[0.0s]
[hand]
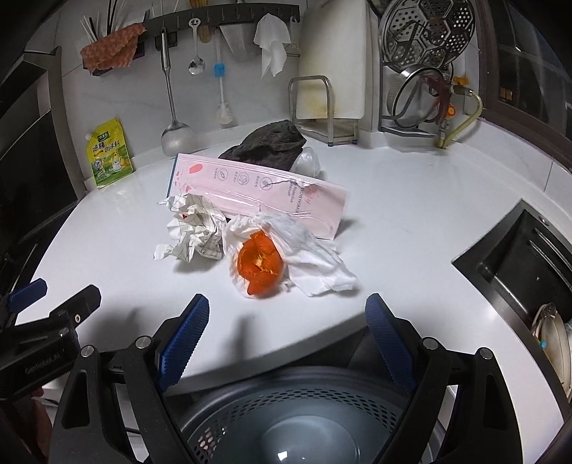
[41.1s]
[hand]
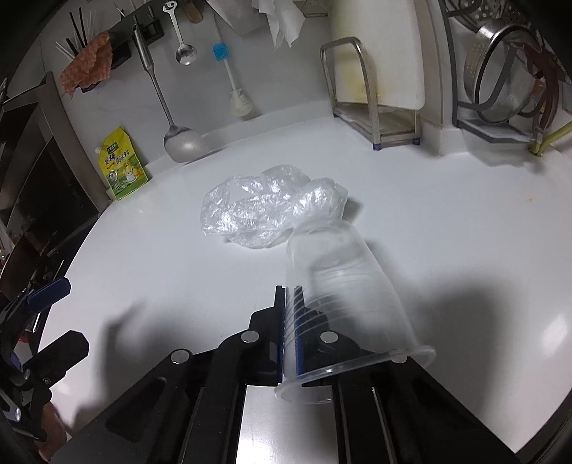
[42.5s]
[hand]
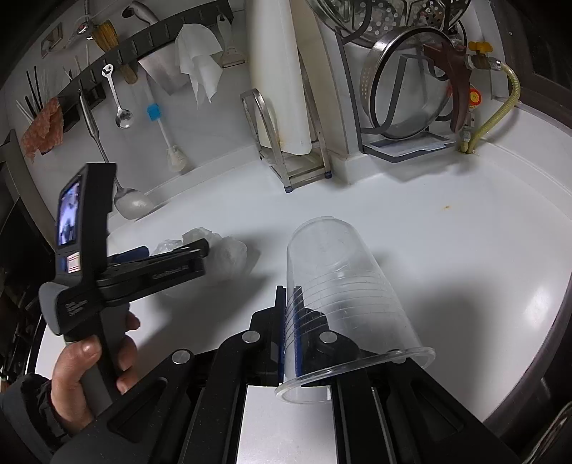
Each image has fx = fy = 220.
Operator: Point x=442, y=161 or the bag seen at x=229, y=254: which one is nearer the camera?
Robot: The bag seen at x=229, y=254.
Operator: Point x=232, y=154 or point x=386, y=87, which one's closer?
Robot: Point x=386, y=87.
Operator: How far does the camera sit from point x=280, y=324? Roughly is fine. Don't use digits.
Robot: Nine centimetres.
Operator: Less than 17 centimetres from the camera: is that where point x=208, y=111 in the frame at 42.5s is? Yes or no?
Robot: No.
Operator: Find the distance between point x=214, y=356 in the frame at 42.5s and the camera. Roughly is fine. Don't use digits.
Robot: Seven centimetres.
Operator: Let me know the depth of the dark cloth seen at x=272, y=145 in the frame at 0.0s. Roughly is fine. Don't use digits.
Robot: Nineteen centimetres.
